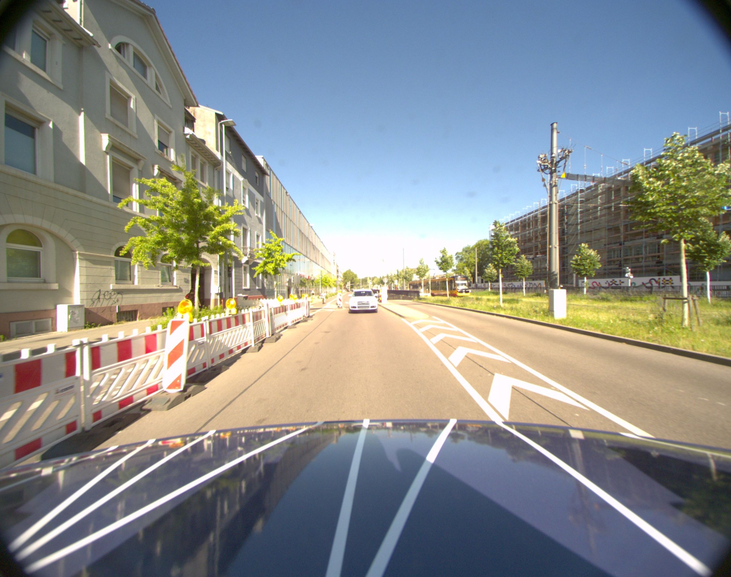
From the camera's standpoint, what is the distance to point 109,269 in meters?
10.9

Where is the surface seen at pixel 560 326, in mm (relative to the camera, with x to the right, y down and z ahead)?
(6978, 1275, 9262)

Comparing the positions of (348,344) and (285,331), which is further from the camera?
(285,331)

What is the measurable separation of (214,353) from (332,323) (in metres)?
7.76

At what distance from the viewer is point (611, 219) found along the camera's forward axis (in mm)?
46774

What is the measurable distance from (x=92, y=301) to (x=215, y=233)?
220 inches

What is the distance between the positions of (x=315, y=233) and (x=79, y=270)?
2420 inches

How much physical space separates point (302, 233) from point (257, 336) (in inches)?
1859

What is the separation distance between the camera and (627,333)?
7.82m

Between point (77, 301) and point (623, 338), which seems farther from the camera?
point (77, 301)

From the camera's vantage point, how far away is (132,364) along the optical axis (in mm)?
3480

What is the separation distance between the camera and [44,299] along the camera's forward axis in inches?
344

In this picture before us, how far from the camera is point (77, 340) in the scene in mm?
8448

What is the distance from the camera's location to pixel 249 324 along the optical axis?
6784mm

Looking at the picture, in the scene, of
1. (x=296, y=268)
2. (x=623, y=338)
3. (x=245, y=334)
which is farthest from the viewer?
(x=296, y=268)

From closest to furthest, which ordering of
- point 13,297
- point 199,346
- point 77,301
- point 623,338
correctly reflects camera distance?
point 199,346, point 623,338, point 13,297, point 77,301

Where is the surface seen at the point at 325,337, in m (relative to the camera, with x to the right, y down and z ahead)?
(-1.46, 1.66, 9.13)

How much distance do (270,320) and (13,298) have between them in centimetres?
776

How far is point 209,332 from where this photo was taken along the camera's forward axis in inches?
203

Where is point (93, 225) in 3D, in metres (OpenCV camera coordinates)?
(-10.92, -2.62, 10.24)

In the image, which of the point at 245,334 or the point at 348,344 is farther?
the point at 348,344

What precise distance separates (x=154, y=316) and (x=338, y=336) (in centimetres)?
1066

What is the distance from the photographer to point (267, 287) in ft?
100
